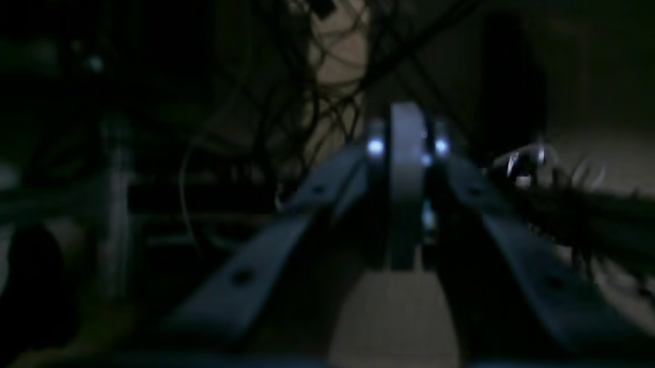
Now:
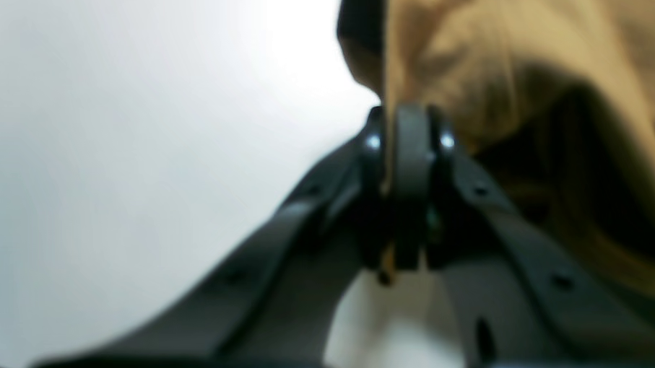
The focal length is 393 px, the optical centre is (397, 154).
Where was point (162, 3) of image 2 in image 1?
out of view
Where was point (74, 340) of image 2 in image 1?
out of view
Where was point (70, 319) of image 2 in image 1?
out of view
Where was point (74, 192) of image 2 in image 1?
out of view
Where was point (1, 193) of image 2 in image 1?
out of view
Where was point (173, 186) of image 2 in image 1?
out of view
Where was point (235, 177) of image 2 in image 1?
out of view
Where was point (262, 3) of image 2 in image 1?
out of view
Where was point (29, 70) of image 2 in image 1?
out of view
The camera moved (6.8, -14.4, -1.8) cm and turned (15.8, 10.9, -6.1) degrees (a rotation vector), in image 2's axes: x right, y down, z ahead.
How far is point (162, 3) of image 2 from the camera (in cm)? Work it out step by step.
Same point in image 1: out of view, so can't triangulate
Depth by eye ≈ 19.2 cm
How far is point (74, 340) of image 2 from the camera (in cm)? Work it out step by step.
Same point in image 1: out of view, so can't triangulate
Depth by eye ≈ 14.8 cm
